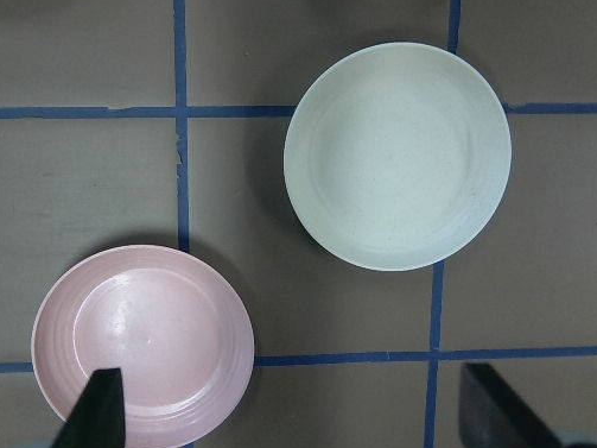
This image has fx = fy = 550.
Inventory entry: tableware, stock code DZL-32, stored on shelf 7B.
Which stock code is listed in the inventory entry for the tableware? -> Stock code DZL-32
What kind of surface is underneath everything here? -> It is a grey-brown tiled surface with blue lines between the tiles.
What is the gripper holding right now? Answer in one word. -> Nothing
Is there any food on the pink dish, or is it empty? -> The pink dish is empty.
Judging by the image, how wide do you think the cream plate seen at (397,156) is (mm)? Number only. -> 201
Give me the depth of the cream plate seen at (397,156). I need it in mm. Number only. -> 504
